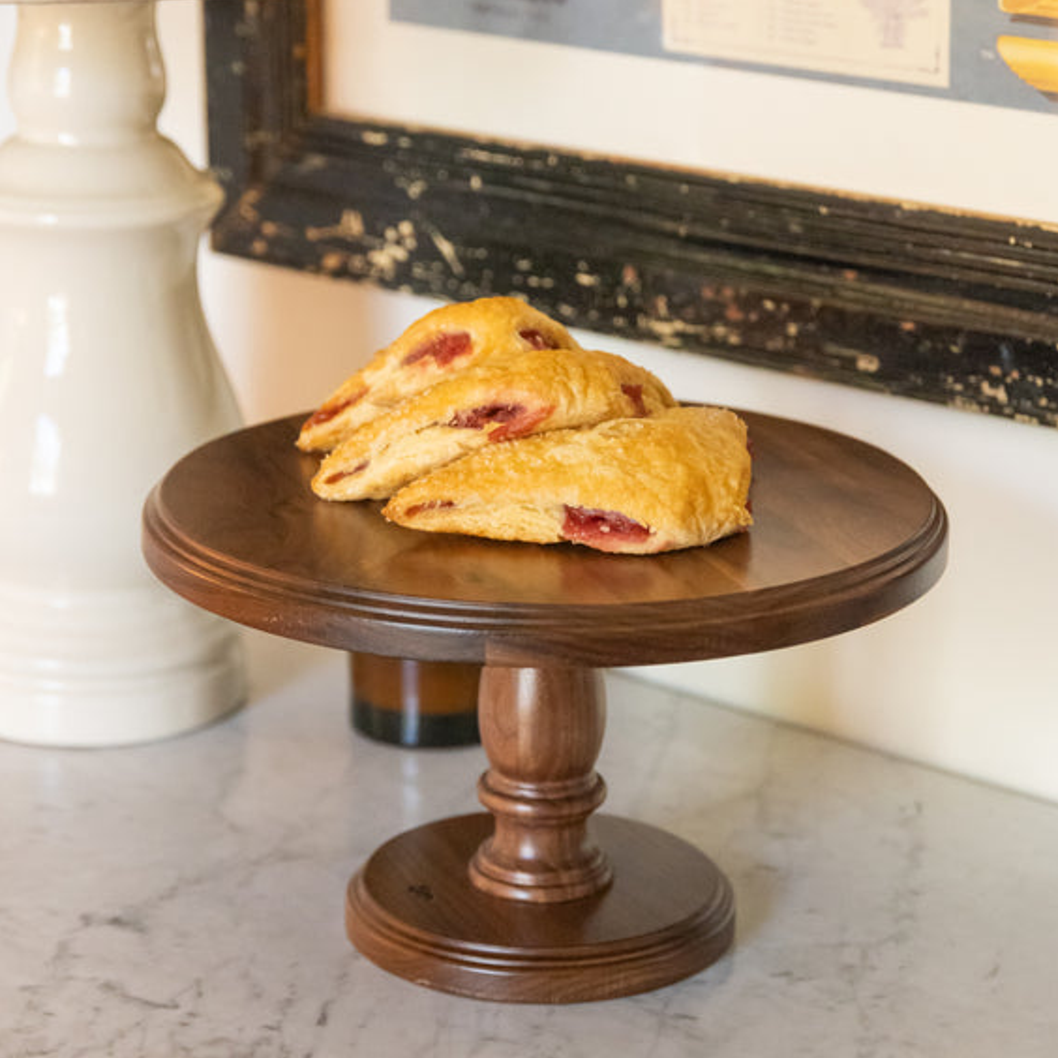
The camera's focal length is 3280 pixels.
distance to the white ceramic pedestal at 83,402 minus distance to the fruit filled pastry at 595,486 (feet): 0.8
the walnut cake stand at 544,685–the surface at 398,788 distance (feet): 0.7
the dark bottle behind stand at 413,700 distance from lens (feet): 4.8
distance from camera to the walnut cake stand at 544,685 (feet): 4.1
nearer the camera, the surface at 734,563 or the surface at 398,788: surface at 734,563
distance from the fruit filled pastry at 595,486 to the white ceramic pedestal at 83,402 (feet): 1.1
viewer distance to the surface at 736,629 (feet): 3.8
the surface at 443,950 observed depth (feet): 4.1
